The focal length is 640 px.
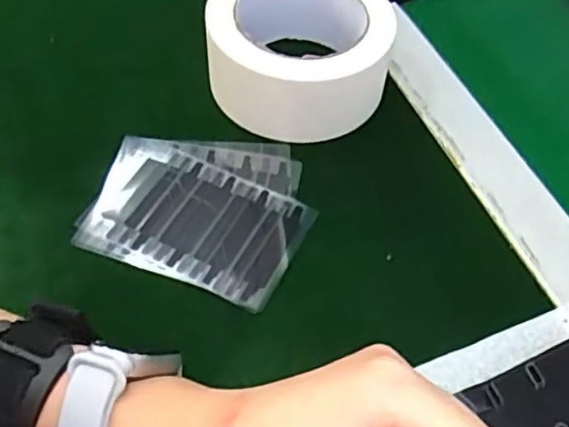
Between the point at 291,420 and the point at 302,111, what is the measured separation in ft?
0.688

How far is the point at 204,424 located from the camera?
215 mm

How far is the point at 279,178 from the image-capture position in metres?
0.378

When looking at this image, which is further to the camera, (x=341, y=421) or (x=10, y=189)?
(x=10, y=189)

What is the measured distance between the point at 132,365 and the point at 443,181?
0.224m

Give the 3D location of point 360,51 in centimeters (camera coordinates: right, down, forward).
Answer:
(4.4, -9.4, 36.7)

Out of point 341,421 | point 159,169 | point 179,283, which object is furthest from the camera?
point 159,169

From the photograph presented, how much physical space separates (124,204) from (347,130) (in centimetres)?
14.1

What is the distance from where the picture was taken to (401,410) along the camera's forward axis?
0.636ft

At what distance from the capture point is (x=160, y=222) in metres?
0.352

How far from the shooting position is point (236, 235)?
35.0 cm

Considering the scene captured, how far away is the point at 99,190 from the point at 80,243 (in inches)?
1.35

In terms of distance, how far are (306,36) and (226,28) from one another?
0.211ft

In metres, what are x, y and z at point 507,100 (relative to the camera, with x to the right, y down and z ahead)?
(0.213, -0.107, 0.593)

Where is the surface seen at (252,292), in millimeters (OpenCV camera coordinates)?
(-16, 40, 332)

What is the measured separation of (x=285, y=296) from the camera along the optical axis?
0.330m

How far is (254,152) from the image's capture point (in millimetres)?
390

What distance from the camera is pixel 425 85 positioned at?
42.7 centimetres

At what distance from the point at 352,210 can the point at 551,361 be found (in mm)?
130

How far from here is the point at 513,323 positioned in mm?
326

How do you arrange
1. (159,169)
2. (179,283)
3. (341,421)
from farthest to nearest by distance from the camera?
(159,169), (179,283), (341,421)
